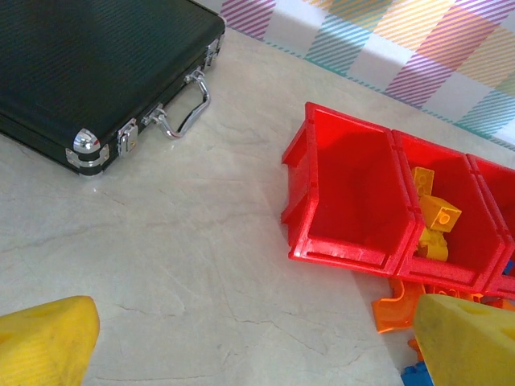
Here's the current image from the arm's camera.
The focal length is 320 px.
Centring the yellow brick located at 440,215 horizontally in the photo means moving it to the left.
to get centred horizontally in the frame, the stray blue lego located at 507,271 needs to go left.
